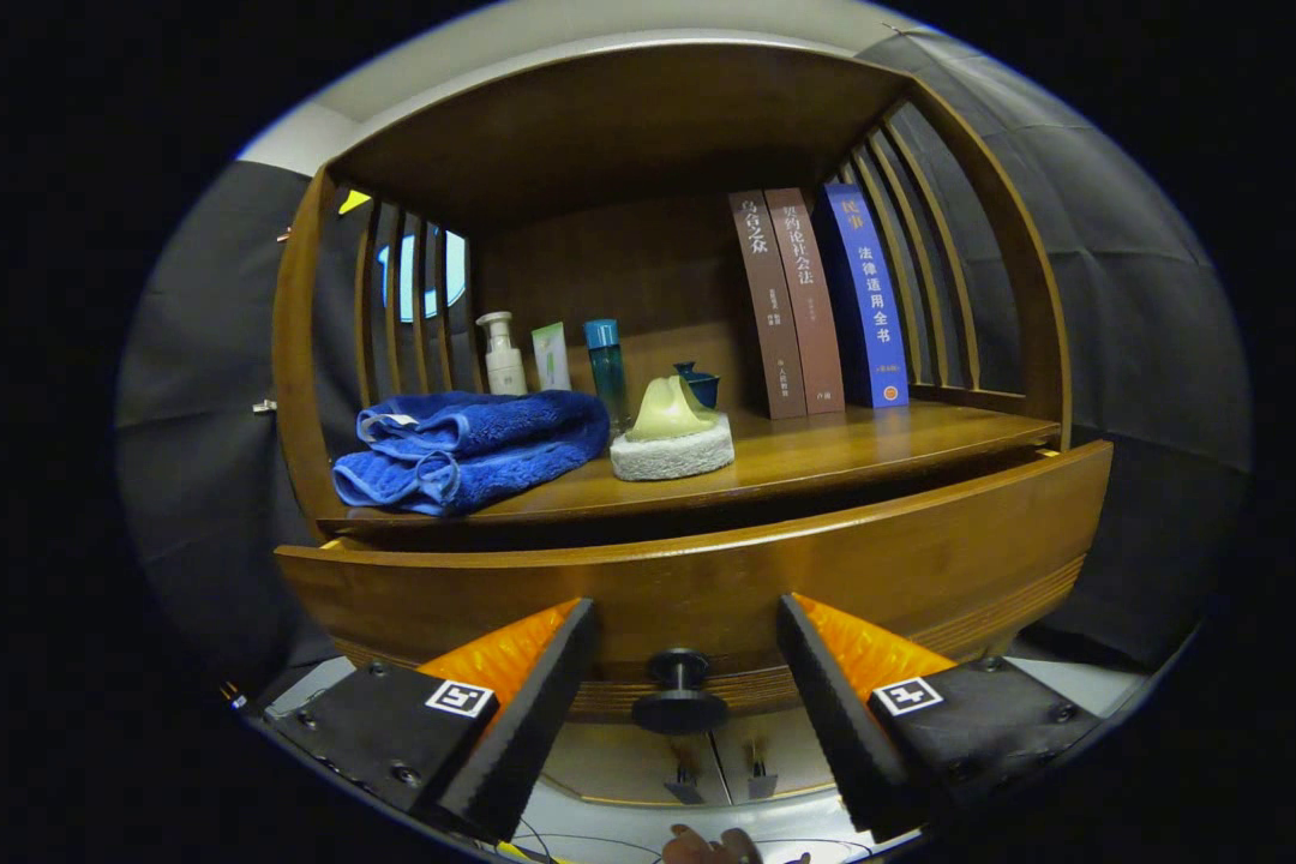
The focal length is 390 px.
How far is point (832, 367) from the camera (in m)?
0.35
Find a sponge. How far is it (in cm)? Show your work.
Location: (694, 454)
Edges: (613, 464), (731, 438)
Span in the image = √((731 − 613)² + (464 − 438)²) = 121 px
Physical span ≈ 6.9 cm
Distance = focal length × physical span ÷ span in the image = 390 × 6.9 ÷ 121 = 22.2 cm
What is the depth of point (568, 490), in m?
0.22
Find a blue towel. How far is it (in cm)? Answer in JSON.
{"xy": [469, 448], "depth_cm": 20.8}
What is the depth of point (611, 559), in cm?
13.0
